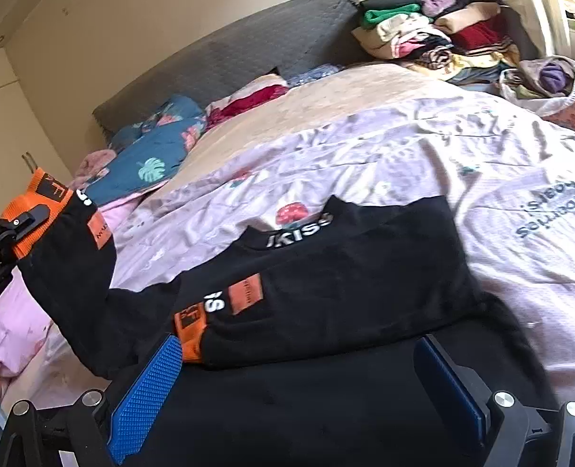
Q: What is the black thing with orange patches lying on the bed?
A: A long-sleeved top.
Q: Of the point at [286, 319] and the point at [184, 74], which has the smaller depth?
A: the point at [286, 319]
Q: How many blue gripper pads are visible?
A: There are two blue gripper pads.
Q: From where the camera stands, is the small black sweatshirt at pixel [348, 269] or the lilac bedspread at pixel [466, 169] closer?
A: the small black sweatshirt
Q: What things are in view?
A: A bed with a patterned sheet and a grey headboard, pillows, a black and orange top, a pile of folded clothes or fabrics, and a gripper with blue pads.
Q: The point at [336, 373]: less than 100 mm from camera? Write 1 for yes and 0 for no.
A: 0
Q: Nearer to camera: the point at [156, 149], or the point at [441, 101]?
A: the point at [441, 101]
